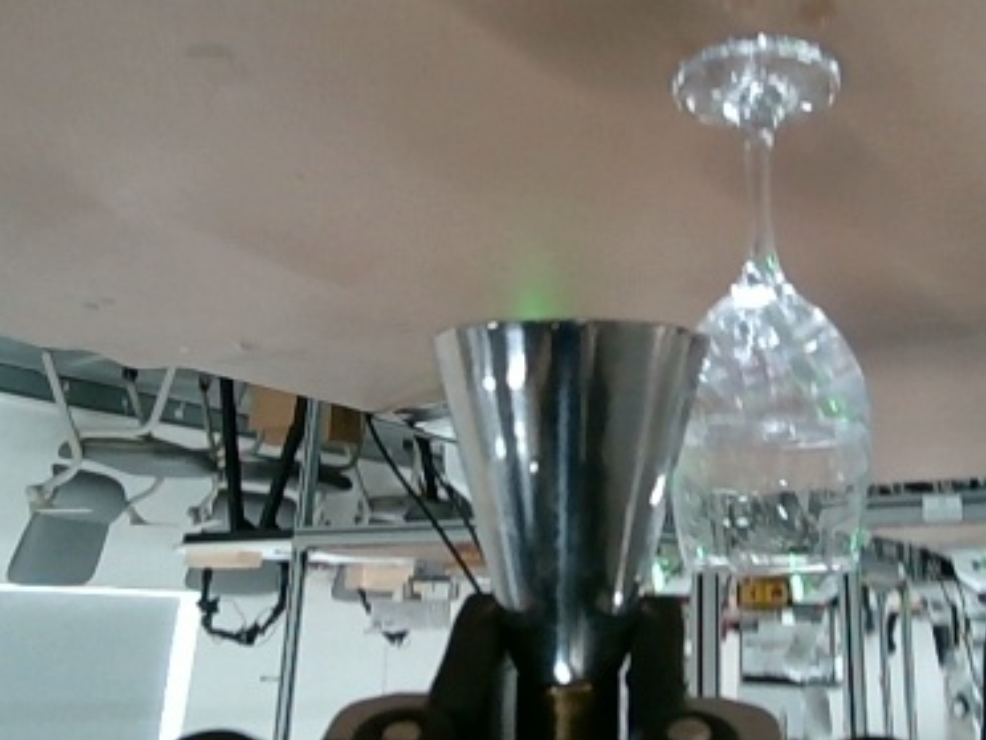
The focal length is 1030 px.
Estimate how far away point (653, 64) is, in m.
0.414
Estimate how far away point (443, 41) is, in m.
0.400
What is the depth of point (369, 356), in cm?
87.0
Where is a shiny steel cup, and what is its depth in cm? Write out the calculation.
Position in the image: (568, 412)
Opposite edges: (571, 322), (571, 682)
Apparent size = 682 - 322 = 360 px
Physical size ≈ 4.8 cm
Depth = focal length * physical size / apparent size = 1030 * 4.8 / 360 = 13.7 cm
